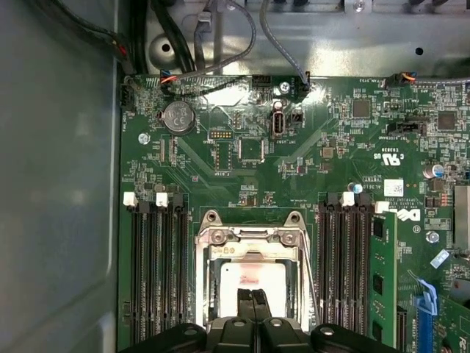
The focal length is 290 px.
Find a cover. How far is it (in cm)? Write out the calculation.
Pixel: (253, 237)
Opposite edges: (195, 270), (311, 271)
Apparent span = sqrt((311 - 195)^2 + (271 - 270)^2) = 116 px
True span: about 7.7 cm
Depth = focal length * true span / apparent span = 290 * 7.7 / 116 = 19.2 cm
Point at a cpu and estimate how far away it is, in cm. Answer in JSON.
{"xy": [233, 282], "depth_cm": 18.6}
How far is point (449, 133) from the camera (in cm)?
19.4
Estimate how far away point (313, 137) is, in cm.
19.5
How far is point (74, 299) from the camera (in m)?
0.148
